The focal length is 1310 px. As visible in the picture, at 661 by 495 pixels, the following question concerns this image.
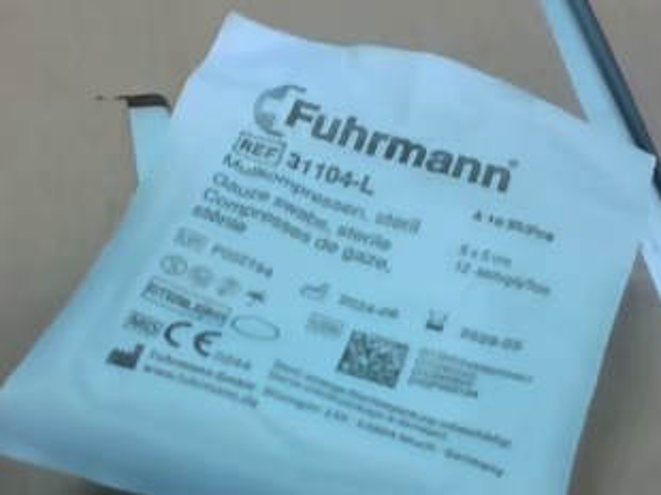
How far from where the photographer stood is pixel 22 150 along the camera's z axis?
237mm

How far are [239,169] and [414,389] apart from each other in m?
0.05

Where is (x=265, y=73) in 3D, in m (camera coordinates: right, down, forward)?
(-0.010, -0.027, 0.209)

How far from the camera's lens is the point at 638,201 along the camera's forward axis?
0.20m

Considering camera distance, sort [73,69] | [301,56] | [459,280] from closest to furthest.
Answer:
[459,280], [301,56], [73,69]

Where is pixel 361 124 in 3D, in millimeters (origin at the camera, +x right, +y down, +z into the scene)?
(5, -19, 203)

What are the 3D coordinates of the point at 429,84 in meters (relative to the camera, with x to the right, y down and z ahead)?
(0.015, -0.025, 0.207)

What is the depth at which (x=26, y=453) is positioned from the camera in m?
0.17

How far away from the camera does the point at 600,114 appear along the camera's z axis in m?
0.25

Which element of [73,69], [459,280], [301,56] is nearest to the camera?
[459,280]

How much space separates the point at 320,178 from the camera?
7.80 inches

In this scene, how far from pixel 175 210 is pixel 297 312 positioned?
25 mm

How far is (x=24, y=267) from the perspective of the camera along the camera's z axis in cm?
21.9

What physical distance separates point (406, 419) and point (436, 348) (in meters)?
0.01

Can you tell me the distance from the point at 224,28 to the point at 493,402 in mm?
81

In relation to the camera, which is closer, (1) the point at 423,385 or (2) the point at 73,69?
(1) the point at 423,385

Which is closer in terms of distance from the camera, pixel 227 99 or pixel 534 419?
pixel 534 419

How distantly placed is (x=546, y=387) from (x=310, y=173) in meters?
0.05

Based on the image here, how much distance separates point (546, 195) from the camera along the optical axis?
197 millimetres

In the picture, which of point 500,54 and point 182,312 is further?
point 500,54

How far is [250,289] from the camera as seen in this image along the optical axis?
18.3 centimetres

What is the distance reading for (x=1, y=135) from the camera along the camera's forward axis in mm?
239

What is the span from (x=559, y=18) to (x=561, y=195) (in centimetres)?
8.5
